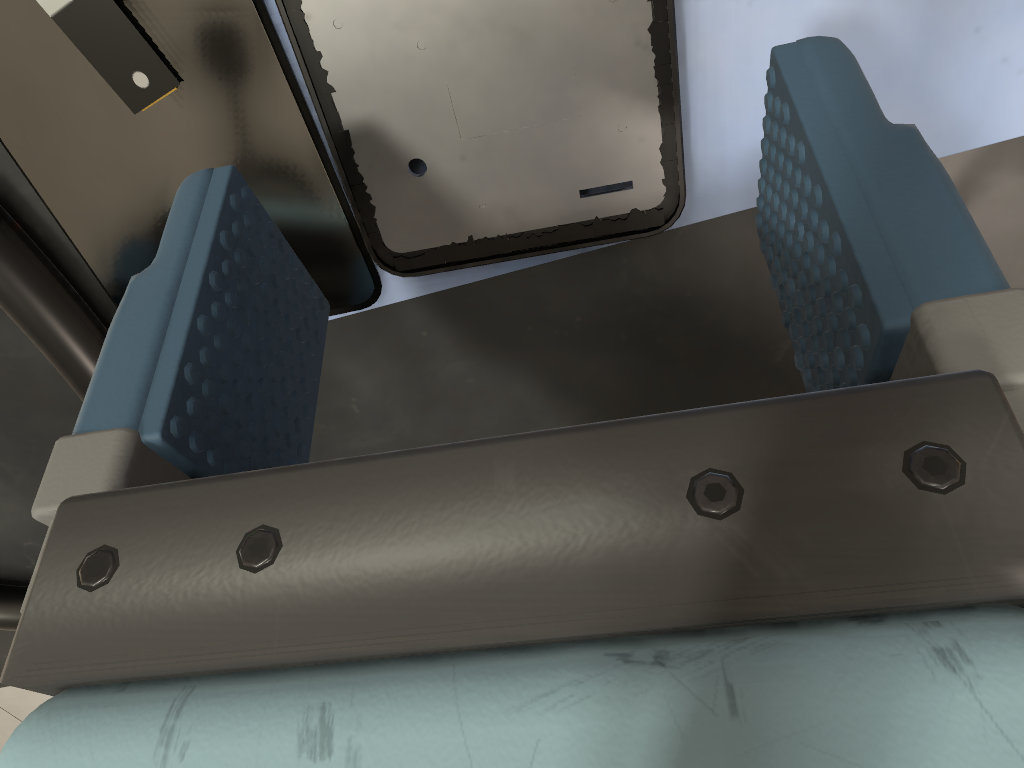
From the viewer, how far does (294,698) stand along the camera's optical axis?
0.201 feet

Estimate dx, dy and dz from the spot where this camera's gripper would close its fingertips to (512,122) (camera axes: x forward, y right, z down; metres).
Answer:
(0.025, 0.000, -0.022)

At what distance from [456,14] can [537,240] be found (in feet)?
0.17

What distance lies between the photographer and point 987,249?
0.255ft

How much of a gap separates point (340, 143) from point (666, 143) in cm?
7.0

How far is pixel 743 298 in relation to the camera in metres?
0.19

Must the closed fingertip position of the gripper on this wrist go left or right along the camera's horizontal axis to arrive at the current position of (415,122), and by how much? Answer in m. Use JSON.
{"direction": "left", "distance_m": 0.020}

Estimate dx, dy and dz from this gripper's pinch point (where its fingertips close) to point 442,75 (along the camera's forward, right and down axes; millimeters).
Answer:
(19, -14, -30)

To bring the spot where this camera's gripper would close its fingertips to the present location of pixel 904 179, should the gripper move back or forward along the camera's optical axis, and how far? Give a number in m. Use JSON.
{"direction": "back", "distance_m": 0.042}

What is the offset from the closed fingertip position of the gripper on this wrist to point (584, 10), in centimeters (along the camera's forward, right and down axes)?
(1.1, 1.4, -3.9)

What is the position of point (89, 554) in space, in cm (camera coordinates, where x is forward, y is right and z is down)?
(7.4, -4.3, 1.7)

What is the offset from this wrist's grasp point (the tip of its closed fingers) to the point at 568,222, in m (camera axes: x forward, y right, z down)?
(0.039, 0.013, -0.004)

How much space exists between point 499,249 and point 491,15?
0.164 feet

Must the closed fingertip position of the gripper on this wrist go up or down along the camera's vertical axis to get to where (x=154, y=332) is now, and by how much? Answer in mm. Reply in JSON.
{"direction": "down", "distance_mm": 26}

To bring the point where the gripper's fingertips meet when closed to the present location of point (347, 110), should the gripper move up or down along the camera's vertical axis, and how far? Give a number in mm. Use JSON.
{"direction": "up", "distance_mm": 24}

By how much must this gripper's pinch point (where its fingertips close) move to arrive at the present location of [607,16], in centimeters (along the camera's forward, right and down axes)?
(1.2, 1.8, -3.8)

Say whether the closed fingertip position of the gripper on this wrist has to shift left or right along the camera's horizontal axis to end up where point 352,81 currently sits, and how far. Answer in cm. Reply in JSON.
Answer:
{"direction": "left", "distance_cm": 3.3}

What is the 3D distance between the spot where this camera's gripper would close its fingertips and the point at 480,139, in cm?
3.4

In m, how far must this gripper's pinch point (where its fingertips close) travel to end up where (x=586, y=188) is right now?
0.04

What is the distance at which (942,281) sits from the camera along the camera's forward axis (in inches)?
3.00
